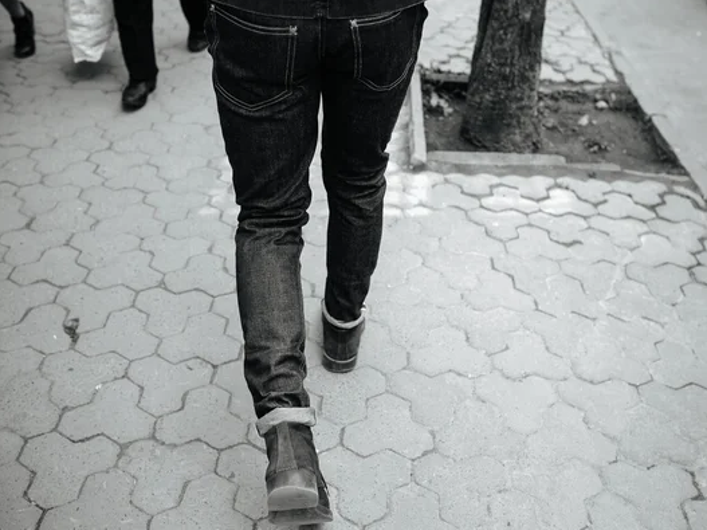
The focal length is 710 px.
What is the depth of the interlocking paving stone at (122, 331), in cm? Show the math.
Edge pixels: (77, 348), (153, 335)
Physical size ≈ 28.7 cm
Apparent size = √((153 − 77)² + (348 − 335)²) = 77 px
Distance = focal length × physical size ÷ apparent size = 710 × 28.7 ÷ 77 = 264.6 cm
